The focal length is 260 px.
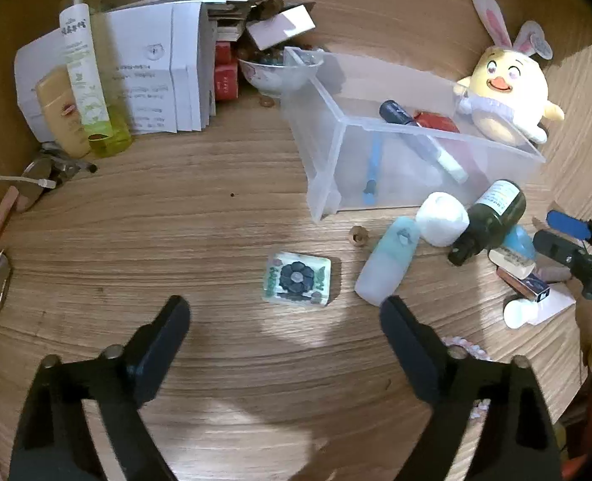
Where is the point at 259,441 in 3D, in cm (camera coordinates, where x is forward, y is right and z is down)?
(9.5, -1.6, 9.7)

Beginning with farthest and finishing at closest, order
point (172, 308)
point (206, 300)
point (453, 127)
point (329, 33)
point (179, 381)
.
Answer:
1. point (329, 33)
2. point (453, 127)
3. point (206, 300)
4. point (179, 381)
5. point (172, 308)

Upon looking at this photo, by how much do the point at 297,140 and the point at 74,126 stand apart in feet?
0.73

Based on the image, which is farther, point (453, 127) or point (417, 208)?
point (453, 127)

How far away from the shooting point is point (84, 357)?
0.10 metres

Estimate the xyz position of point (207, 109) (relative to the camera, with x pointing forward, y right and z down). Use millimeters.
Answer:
(227, -89, -133)

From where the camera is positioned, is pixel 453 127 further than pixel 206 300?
Yes

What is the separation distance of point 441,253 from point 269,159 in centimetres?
16.0

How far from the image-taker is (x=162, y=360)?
0.07 metres

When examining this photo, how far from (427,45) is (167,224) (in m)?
0.46

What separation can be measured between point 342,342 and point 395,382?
0.04 meters

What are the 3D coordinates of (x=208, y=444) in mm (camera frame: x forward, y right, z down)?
(90, -40, 100)

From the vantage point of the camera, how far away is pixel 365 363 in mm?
125

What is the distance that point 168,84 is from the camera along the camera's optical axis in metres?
0.18

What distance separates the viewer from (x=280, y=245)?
0.16 metres

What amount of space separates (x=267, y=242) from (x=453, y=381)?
13.1 centimetres

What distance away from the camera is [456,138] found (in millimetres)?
134

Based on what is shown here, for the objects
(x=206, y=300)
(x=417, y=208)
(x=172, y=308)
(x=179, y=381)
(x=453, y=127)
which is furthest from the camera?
(x=453, y=127)

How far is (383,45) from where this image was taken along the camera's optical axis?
0.30 m

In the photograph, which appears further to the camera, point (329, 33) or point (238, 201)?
point (329, 33)

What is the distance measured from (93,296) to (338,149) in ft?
0.56

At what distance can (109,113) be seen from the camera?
0.563 feet

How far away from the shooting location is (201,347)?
0.12 metres
